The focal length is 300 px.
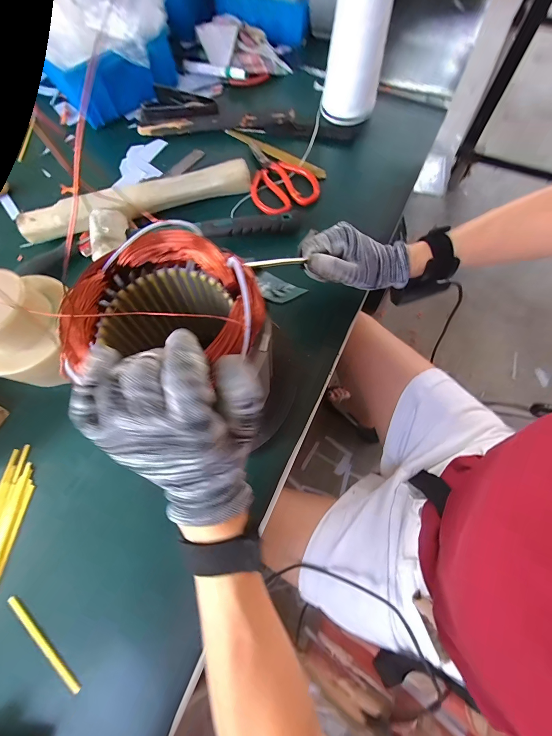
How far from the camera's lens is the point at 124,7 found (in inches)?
16.69

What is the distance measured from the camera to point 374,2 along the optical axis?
1.271 feet

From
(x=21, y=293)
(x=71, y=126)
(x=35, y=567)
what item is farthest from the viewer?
(x=71, y=126)

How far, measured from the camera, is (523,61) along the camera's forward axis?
1538 mm

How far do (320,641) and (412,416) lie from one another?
382 millimetres

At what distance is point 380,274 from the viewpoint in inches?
13.14

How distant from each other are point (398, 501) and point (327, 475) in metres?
0.583

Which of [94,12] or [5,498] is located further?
[94,12]

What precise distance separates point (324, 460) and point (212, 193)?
0.851 m

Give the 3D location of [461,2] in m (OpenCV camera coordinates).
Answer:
(0.378, -0.745, 0.616)

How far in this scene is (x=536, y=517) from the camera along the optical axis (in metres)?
0.194

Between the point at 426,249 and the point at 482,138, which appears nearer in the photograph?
the point at 426,249

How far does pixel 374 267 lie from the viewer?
1.074 feet

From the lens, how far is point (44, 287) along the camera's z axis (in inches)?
12.76

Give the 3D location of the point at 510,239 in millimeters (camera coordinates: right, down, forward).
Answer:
(243, -133, 313)

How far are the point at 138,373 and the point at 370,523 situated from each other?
437 millimetres

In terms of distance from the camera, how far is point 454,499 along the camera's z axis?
331mm

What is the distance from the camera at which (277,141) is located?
0.496m

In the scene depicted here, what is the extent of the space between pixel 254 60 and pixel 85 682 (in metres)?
0.884

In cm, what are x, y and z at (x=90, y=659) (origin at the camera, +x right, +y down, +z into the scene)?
(-17.7, 27.9, 28.9)

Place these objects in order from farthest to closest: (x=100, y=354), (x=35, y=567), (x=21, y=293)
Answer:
(x=35, y=567) → (x=21, y=293) → (x=100, y=354)

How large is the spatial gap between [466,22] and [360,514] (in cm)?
97.0
